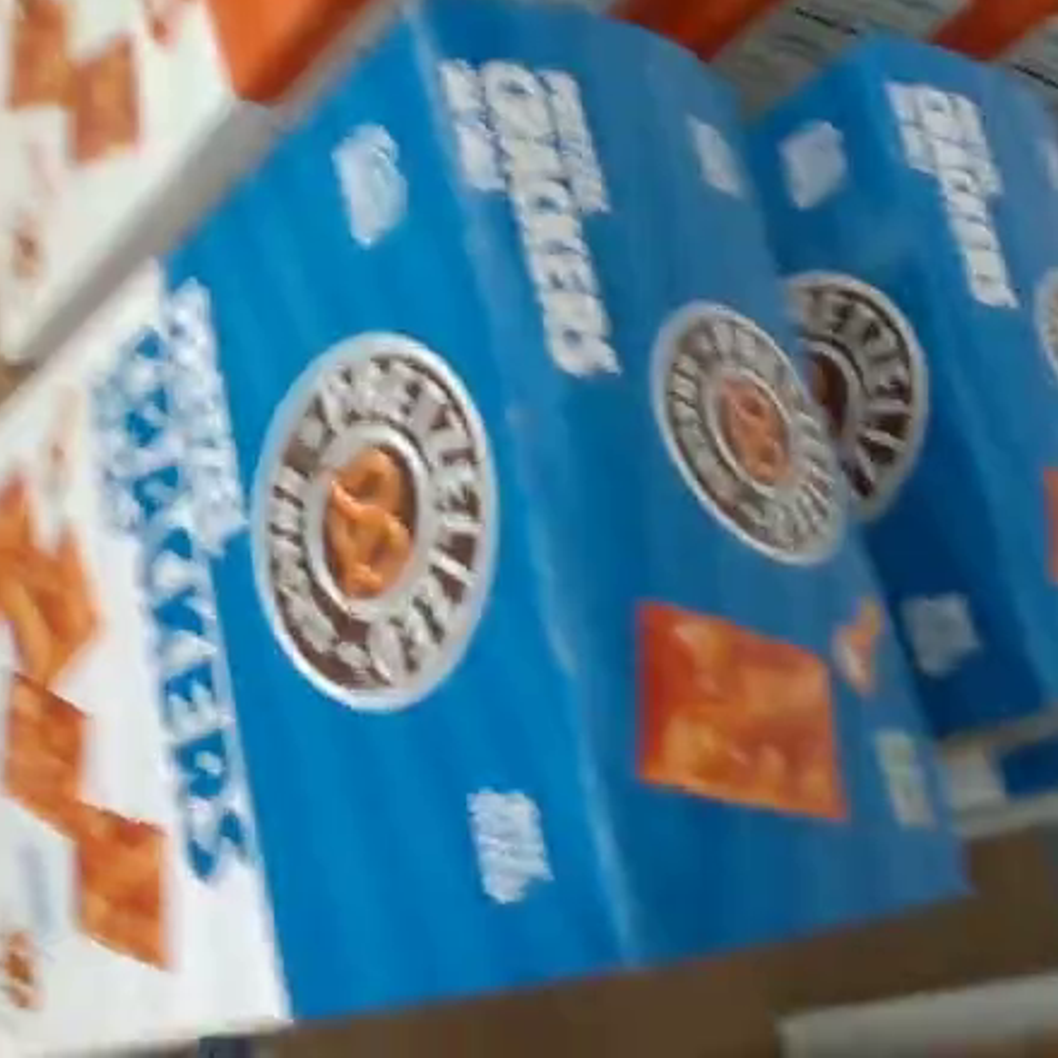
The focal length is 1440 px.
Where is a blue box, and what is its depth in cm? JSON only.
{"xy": [520, 686], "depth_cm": 19.1}
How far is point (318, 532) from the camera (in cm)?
23.0
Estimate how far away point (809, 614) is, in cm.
20.7
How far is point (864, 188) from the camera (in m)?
0.28
